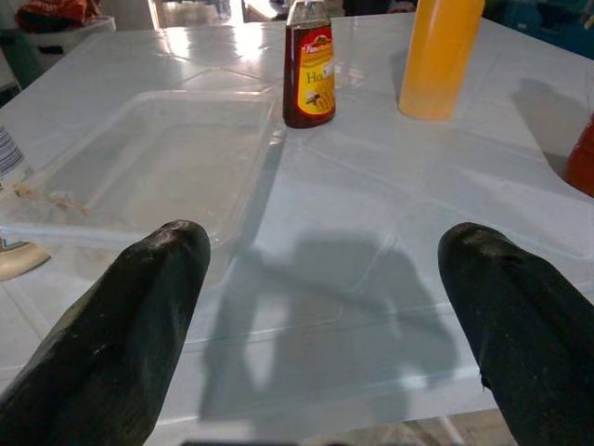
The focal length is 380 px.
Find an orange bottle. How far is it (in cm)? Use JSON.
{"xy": [446, 23], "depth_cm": 32.7}
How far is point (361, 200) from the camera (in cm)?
27.0
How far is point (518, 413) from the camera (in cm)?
7.0
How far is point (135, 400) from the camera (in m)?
0.06
